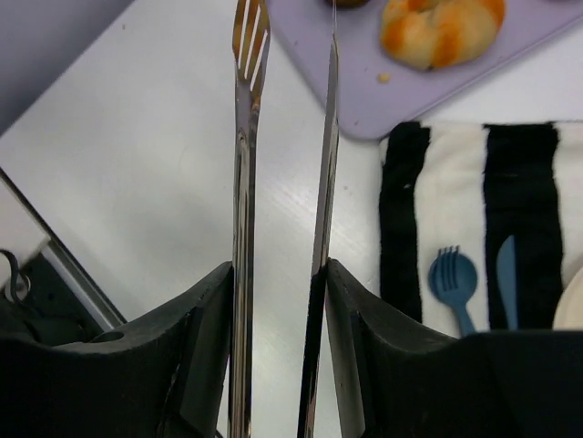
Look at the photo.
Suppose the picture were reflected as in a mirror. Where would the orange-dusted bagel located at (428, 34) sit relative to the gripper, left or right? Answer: left
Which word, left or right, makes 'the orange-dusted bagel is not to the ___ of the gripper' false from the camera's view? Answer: right
